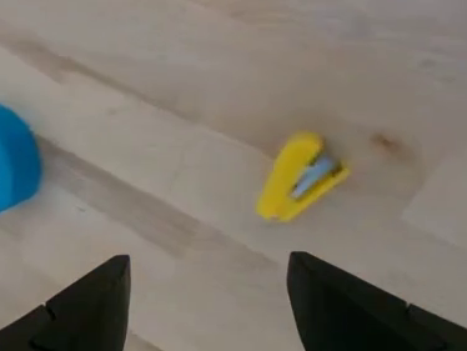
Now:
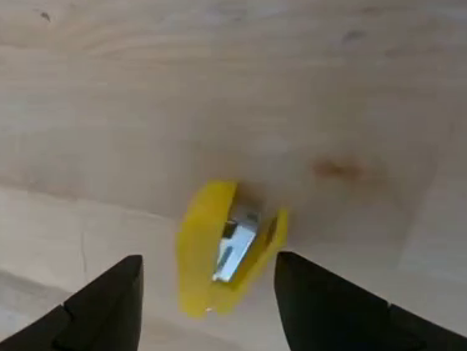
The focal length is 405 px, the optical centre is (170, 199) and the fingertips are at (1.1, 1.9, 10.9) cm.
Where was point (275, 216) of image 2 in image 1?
[337, 163]
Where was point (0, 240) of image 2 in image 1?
[109, 140]
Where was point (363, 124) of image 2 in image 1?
[412, 117]
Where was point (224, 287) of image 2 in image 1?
[292, 201]
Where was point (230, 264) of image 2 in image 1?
[301, 186]
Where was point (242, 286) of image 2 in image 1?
[303, 204]
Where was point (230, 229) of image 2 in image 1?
[315, 160]
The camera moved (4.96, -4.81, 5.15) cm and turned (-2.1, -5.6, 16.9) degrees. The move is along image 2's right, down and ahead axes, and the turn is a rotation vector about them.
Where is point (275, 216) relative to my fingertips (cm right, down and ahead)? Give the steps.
Same point in image 1: (337, 163)
Lens distortion: small
Without the rotation = (337, 163) rotated by (2.1, 5.6, -16.9) degrees = (365, 91)
Shift in y = 91 − 216 = -125 px
Pixels from centre = 91 − 199 = -108 px
Depth = (focal length × move down − pixels from centre × move ahead) / shift = (405 × (-4.81) − (-108) × 5.15) / (-125) = (-1948.05 − (-556.2)) / (-125) = -1391.85 / (-125) = 11.1 cm
Right of the camera = (x − centre x) × depth / focal length = (275 − 170) × 11.1 / 405 = 2.9 cm
Down from the camera = (y − centre y) × depth / focal length = (216 − 199) × 11.1 / 405 = 0.5 cm
From the fingertips = (right, down, depth) − fingertips = (2.9, 0.5, 11.1) − (1.1, 1.9, 10.9) = (1.8, -1.4, 0.2) cm
Would closing now pinch that exact spot? maybe
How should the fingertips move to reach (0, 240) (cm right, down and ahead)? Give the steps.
Same point in image 1: (109, 140)
Lens distortion: small
Without the rotation = (109, 140) rotated by (2.1, 5.6, -16.9) degrees = (132, 140)
Shift in x = 132 − 0 = 132 px
Pixels from centre = 132 − 170 = -38 px
Depth = (focal length × move right − pixels from centre × move ahead) / shift = (405 × 4.96 − (-38) × 5.15) / 132 = (2008.8 − (-195.7)) / 132 = 2204.5 / 132 = 16.7 cm
Right of the camera = (x − centre x) × depth / focal length = (0 − 170) × 16.7 / 405 = -7.0 cm
Down from the camera = (y − centre y) × depth / focal length = (240 − 199) × 16.7 / 405 = 1.7 cm
From the fingertips = (right, down, depth) − fingertips = (-7.0, 1.7, 16.7) − (1.1, 1.9, 10.9) = (-8.1, -0.2, 5.8) cm
Would closing now pinch that exact spot? no
